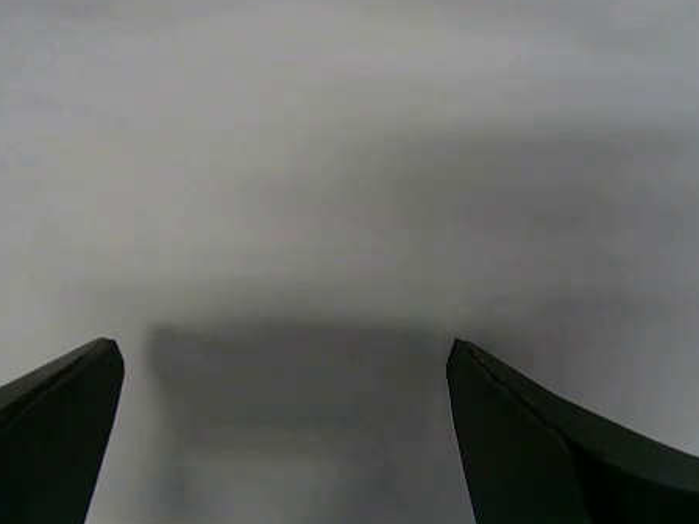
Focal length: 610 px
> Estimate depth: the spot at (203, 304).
15.8 cm
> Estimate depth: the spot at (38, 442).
10.1 cm
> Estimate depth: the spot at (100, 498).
17.1 cm
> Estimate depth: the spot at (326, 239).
15.2 cm
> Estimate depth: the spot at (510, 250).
14.7 cm
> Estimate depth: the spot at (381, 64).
14.3 cm
